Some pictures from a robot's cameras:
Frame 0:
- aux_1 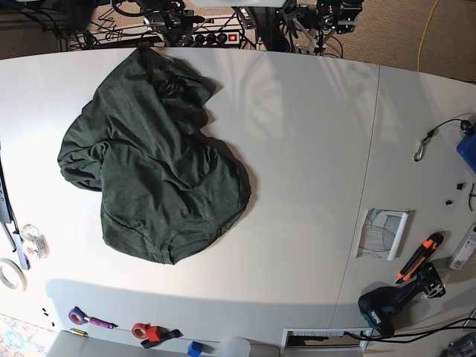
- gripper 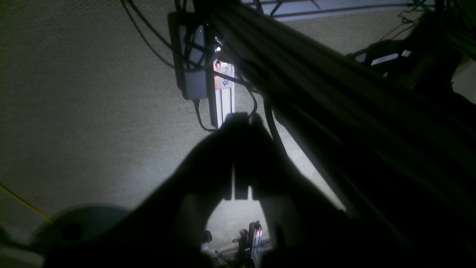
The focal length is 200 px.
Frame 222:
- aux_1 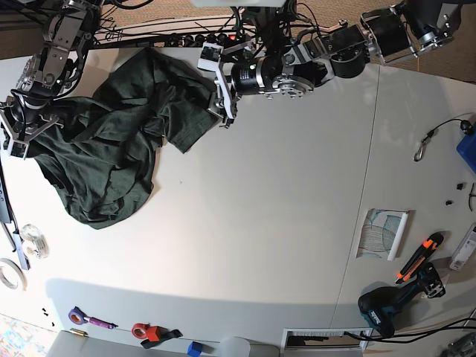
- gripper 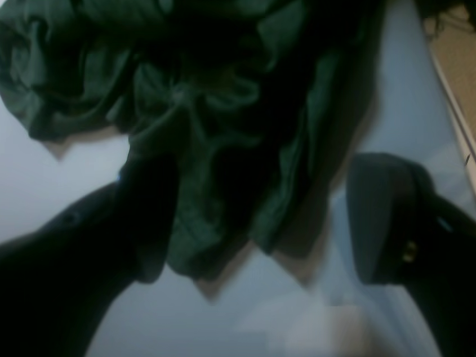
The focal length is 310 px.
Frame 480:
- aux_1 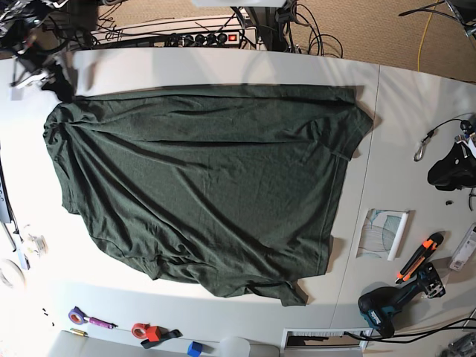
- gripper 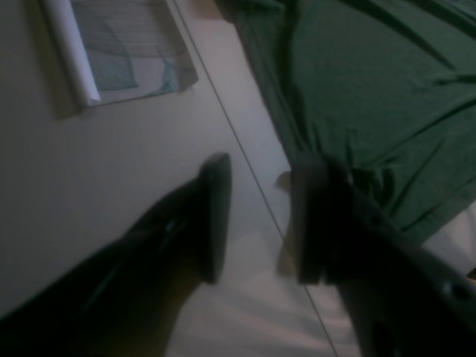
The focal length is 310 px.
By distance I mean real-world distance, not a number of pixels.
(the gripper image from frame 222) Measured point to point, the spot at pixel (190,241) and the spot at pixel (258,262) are 3.7 centimetres apart.
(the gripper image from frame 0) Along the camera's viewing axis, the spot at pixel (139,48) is 52.3 centimetres out.
